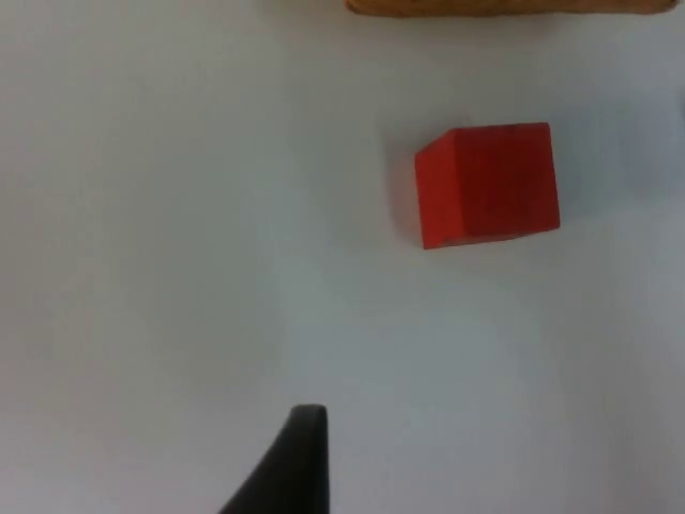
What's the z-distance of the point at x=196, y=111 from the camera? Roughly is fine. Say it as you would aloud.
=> Three hundred eleven millimetres
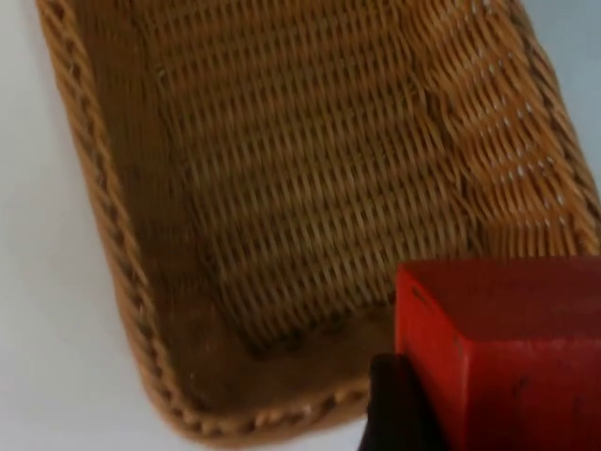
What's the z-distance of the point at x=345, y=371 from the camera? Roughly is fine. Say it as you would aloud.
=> Two hundred thirty millimetres
